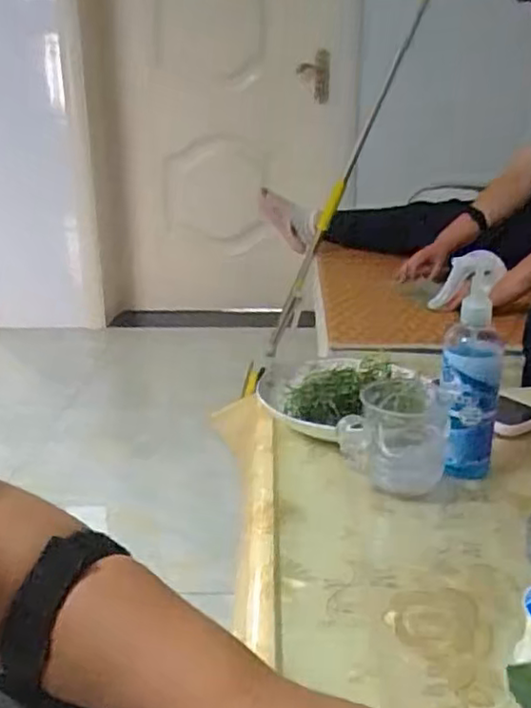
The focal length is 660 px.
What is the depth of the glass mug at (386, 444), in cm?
60.7
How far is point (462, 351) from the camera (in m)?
0.58
